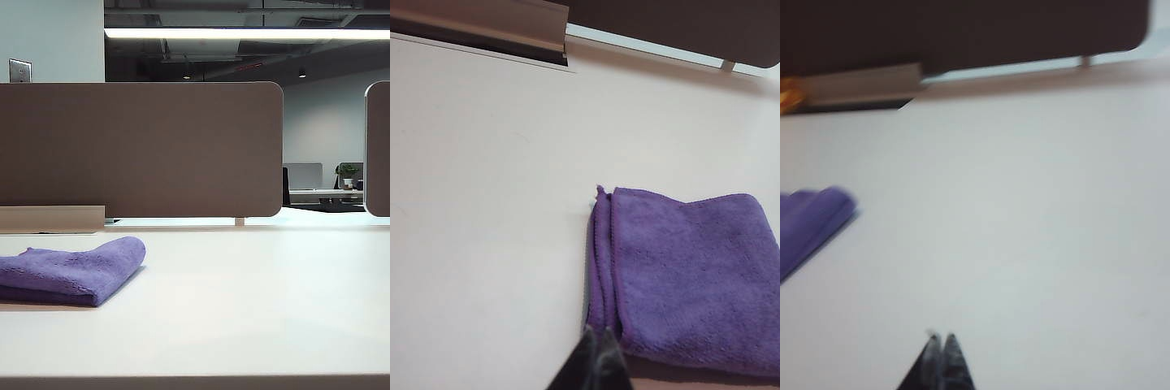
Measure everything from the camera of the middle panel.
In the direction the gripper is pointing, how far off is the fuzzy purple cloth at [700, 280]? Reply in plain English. Approx. 12.4 cm.
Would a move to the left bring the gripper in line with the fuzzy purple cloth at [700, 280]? no
